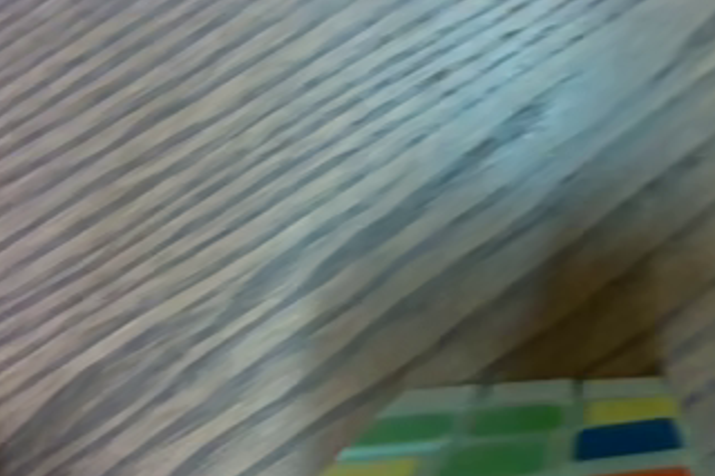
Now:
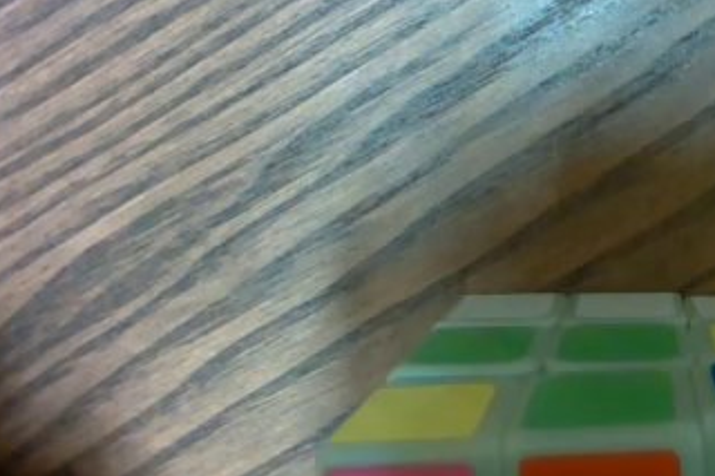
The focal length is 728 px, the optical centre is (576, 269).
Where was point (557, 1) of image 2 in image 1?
[466, 155]
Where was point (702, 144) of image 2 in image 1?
[585, 259]
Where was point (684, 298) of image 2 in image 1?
[579, 382]
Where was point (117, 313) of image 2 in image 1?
[109, 423]
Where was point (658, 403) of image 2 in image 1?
[532, 461]
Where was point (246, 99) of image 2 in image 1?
[220, 241]
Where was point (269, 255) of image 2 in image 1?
[239, 366]
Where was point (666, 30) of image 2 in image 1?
[551, 174]
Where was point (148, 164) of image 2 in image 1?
[138, 297]
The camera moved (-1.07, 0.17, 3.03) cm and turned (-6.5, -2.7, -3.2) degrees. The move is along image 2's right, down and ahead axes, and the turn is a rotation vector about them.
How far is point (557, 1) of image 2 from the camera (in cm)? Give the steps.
Same point in image 1: (466, 155)
Lens distortion: small
With the camera's turn undone = (466, 155) rotated by (6.5, 2.7, 3.2) degrees = (508, 64)
Disparity in y = 64 - 1 = 63 px
Pixels from centre = 64 - 269 = -205 px
Depth = (focal length × move down - pixels from centre × move ahead) / disparity = (728 × 0.17 - (-205) × 3.03) / 63 = (123.76 - (-621.15)) / 63 = 744.91 / 63 = 11.8 cm
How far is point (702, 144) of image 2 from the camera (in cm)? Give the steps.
Same point in image 1: (585, 259)
Lens distortion: small
With the camera's turn undone = (585, 259) rotated by (6.5, 2.7, 3.2) degrees = (622, 177)
Disparity in x = 622 - 702 = -80 px
Pixels from centre = 622 - 576 = 46 px
Depth = (focal length × move right - pixels from centre × move ahead) / disparity = (728 × (-1.07) - 46 × 3.03) / (-80) = (-778.96 - 139.38) / (-80) = -918.34 / (-80) = 11.5 cm
